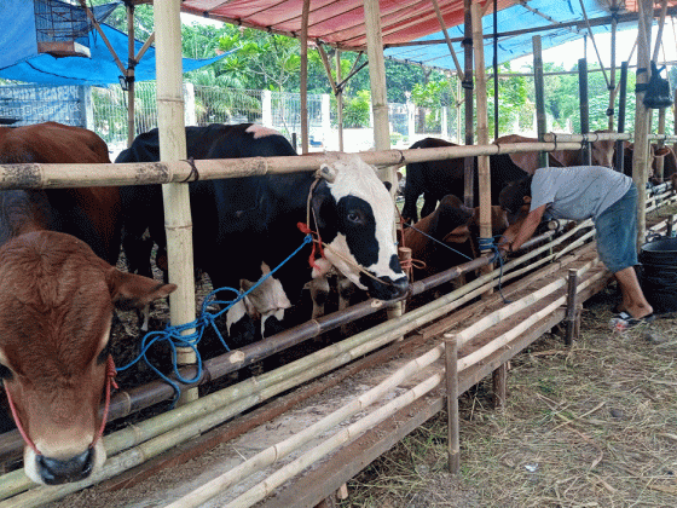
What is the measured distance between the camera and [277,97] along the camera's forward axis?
19.6m

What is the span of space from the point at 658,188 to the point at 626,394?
6.73 meters

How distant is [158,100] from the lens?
224cm

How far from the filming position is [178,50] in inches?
87.5

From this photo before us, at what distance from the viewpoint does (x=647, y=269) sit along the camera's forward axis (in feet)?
17.5

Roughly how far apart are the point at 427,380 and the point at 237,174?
4.75ft

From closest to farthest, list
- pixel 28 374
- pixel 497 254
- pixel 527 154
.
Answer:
pixel 28 374 < pixel 497 254 < pixel 527 154

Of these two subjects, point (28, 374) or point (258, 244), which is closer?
point (28, 374)

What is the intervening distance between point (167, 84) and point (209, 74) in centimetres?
2483

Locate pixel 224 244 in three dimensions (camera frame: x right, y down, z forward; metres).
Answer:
(-0.76, -0.06, 3.72)

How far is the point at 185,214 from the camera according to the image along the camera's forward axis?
2.28 meters

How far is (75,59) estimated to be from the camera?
28.1 ft

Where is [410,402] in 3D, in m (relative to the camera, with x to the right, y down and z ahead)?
(0.36, 0.74, 2.82)

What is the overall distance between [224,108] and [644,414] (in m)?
17.3

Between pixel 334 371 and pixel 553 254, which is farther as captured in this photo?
pixel 553 254

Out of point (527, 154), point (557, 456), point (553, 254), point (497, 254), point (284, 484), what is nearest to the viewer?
point (284, 484)

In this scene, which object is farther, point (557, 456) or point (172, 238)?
point (557, 456)

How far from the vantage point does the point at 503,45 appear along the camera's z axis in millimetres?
11137

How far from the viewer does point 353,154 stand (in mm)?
3183

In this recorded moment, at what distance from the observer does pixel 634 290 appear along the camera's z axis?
16.6 ft

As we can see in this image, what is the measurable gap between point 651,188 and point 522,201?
16.0 feet

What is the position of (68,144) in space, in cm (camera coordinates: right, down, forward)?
(-176, -71, 365)

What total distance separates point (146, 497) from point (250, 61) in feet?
85.4
